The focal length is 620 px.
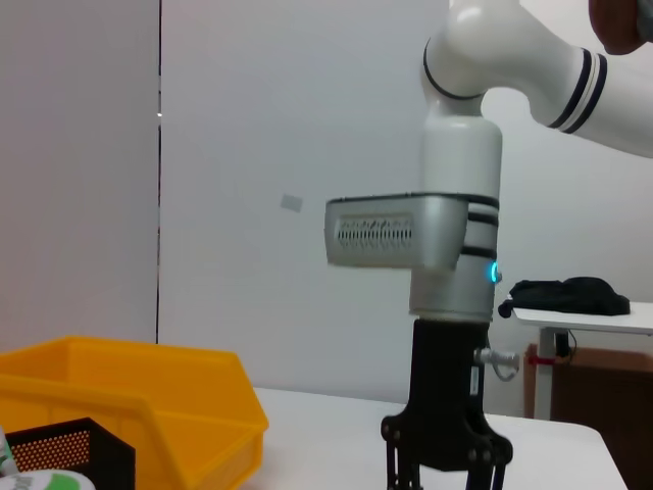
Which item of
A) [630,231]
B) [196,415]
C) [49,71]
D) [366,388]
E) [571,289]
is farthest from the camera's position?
[630,231]

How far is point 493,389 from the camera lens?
8.821 ft

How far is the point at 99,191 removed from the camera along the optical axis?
0.757 meters

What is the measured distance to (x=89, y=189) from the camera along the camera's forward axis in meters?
0.739

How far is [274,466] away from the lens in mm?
613

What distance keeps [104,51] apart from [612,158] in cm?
223.9

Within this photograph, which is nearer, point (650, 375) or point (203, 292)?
point (203, 292)

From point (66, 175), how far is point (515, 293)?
176.6 cm

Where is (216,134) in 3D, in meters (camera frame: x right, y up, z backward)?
(-0.143, 0.158, -0.865)

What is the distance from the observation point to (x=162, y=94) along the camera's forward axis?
87.7 cm

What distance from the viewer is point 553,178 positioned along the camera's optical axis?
100.02 inches

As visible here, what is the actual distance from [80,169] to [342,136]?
12.97 inches

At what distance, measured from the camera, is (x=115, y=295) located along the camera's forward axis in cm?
79.8

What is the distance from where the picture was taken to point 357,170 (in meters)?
0.827

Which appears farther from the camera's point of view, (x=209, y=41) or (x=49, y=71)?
(x=209, y=41)

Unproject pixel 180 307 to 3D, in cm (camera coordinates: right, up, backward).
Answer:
(-20.0, -8.6, -89.3)

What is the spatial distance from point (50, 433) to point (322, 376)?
49.4cm
